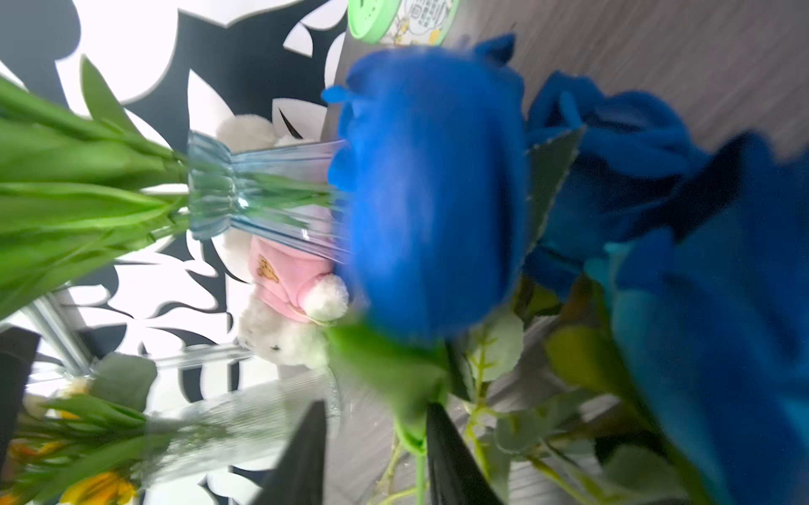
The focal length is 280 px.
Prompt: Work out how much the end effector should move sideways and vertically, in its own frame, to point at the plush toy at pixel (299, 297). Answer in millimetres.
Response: 109 mm left; 103 mm down.

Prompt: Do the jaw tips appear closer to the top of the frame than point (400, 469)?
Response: Yes.

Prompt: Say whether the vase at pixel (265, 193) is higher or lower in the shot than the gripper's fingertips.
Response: Higher.

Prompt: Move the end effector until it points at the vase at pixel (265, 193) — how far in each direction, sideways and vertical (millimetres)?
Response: 76 mm left; 42 mm up.

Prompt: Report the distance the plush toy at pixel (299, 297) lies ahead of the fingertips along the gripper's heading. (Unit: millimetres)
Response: Roughly 215 mm.

